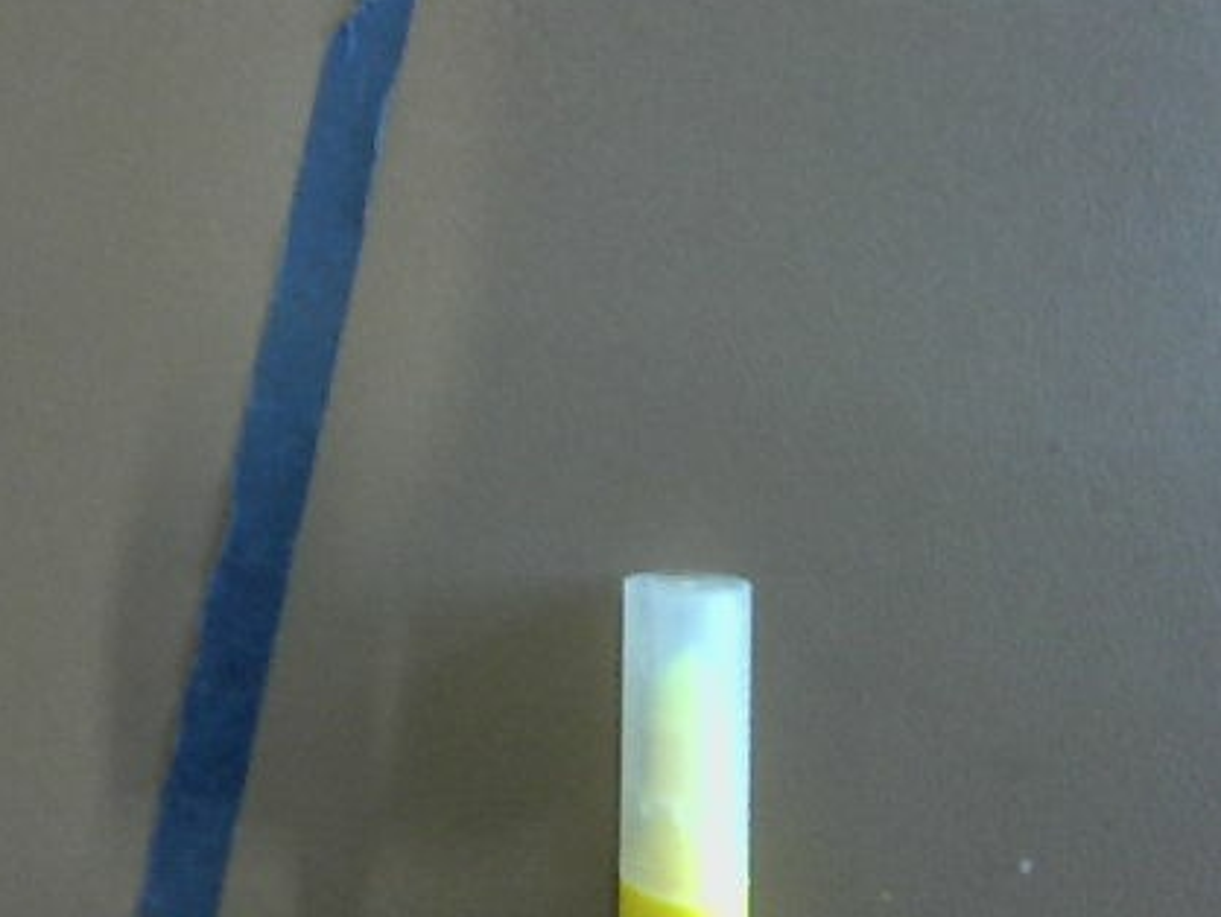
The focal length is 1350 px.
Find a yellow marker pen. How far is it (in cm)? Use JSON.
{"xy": [687, 763], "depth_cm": 16.3}
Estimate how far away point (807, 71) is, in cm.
17.9
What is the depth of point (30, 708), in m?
0.17
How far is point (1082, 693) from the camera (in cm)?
17.3
